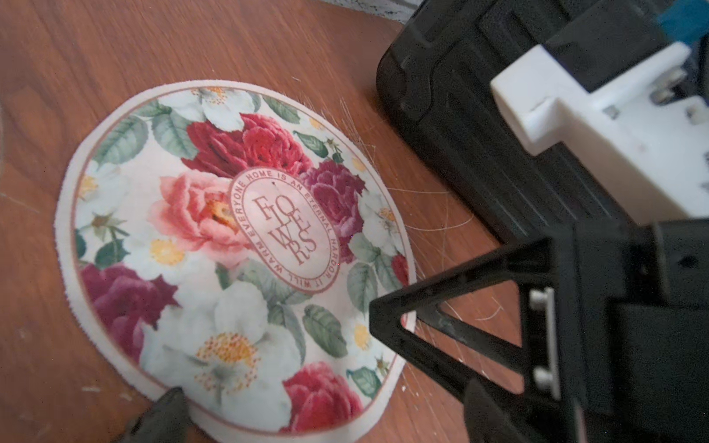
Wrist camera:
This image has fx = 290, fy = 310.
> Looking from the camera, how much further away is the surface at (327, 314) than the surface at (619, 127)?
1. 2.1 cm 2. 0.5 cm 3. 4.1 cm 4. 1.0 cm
3
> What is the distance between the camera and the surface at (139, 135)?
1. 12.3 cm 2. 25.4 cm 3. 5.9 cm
1
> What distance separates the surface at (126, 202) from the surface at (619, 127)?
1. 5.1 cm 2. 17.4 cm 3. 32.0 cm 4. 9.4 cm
2
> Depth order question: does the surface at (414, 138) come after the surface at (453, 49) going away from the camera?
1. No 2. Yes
2
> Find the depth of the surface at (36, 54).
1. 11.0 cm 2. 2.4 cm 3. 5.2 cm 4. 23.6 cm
1
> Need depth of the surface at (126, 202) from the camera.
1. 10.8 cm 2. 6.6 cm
1
